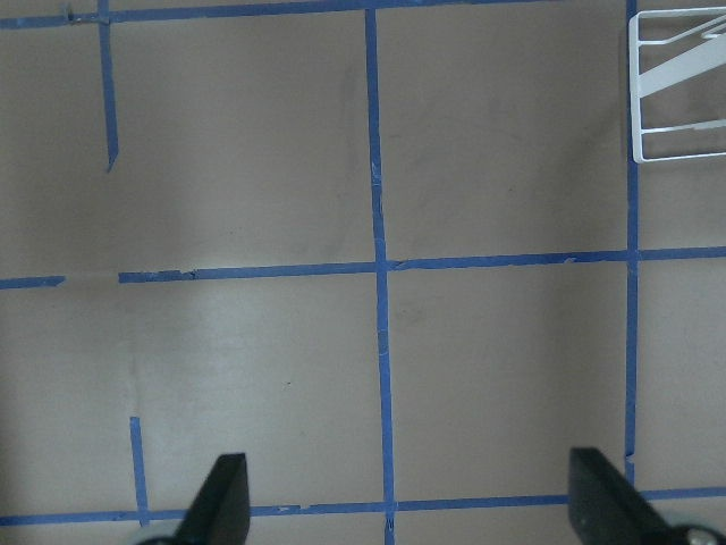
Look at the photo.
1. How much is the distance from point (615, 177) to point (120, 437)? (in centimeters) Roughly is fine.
54 cm.
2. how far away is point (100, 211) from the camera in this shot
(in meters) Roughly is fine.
0.50 m.
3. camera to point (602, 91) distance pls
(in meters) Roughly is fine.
0.48 m.
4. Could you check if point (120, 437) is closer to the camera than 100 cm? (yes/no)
Yes.
